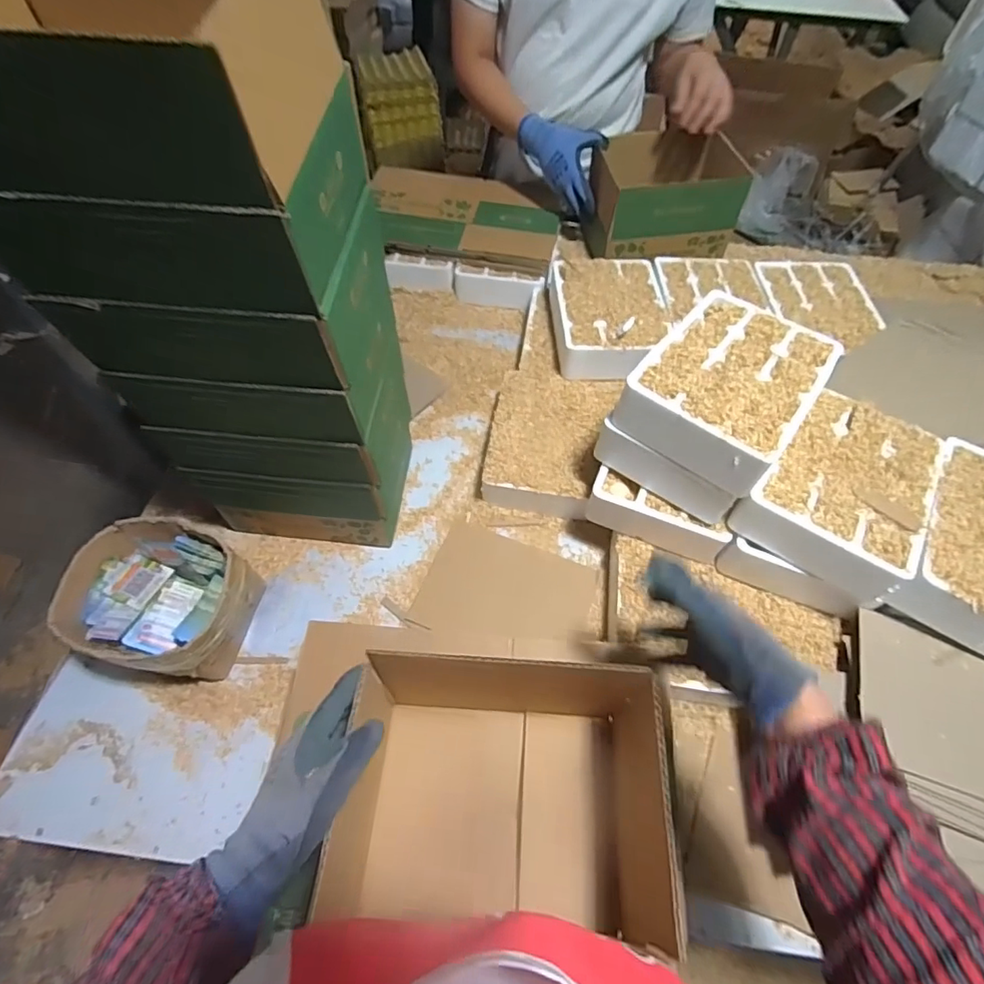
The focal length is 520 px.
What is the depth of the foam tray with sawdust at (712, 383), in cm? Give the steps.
Edge pixels: (767, 310), (675, 464)
Real size ≈ 22.4 cm
Size in pixels = sqrt((767 - 675)^2 + (464 - 310)^2) = 179 px
Distance = focal length * real size / size in pixels = 520 * 22.4 / 179 = 65.1 cm
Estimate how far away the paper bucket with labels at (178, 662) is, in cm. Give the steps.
Edge pixels: (70, 562), (247, 632)
Real size ≈ 24.7 cm
Size in pixels = sqrt((247 - 70)^2 + (632 - 562)^2) = 190 px
Distance = focal length * real size / size in pixels = 520 * 24.7 / 190 = 67.6 cm
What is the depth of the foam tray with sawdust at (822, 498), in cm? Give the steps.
Edge pixels: (754, 486), (914, 577)
Real size ≈ 23.4 cm
Size in pixels = sqrt((914 - 754)^2 + (577 - 486)^2) = 184 px
Distance = focal length * real size / size in pixels = 520 * 23.4 / 184 = 66.1 cm
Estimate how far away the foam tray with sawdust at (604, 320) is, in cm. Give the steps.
Edge pixels: (551, 321), (671, 322)
Real size ≈ 21.2 cm
Size in pixels = sqrt((671 - 551)^2 + (322 - 321)^2) = 120 px
Distance = focal length * real size / size in pixels = 520 * 21.2 / 120 = 91.9 cm
